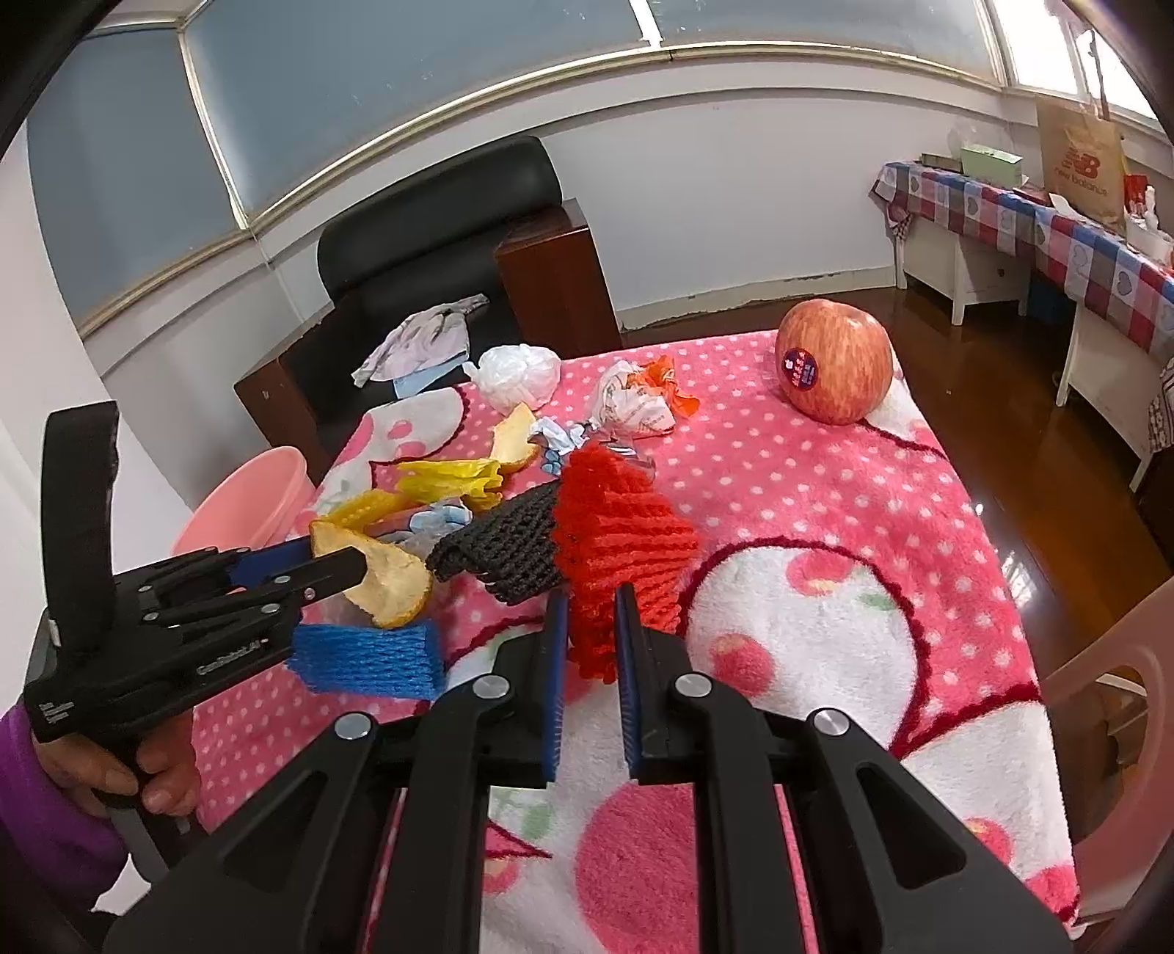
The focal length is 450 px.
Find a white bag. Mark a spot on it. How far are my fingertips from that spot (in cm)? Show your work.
Where the fingertips would meet: at (592, 608), depth ~ 12.9 cm
White bag: at (515, 376), depth ~ 34.0 cm
Forward = object depth - fingertip depth = 34.0 - 12.9 = 21.1 cm
Right of the fingertips ~ -5.7 cm
Down from the fingertips ~ -11.9 cm
Distance = sqrt(forward**2 + right**2 + down**2) = sqrt(21.1**2 + (-5.7)**2 + (-11.9)**2) = 24.9 cm
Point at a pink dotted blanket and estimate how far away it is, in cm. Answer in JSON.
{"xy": [845, 581], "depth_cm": 18.8}
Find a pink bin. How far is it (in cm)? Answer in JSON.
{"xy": [258, 501], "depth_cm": 45.3}
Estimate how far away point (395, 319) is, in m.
1.210
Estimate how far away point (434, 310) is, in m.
1.057
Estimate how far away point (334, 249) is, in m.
1.143
